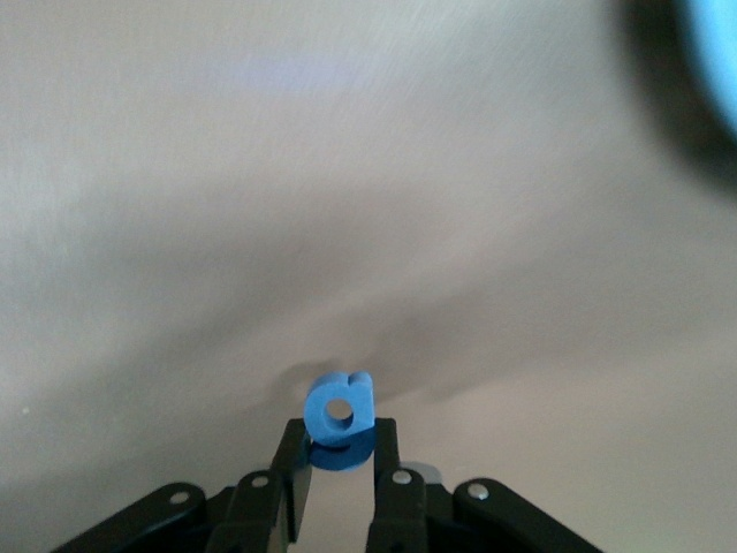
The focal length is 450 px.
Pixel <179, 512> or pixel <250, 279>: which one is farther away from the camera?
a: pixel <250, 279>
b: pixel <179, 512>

a: pixel <250, 279>

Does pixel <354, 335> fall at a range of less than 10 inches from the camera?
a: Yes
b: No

a: Yes

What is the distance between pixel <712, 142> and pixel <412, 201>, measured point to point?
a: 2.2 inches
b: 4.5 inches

b: 4.5 inches

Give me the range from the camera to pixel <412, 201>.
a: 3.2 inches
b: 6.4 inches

b: 6.4 inches

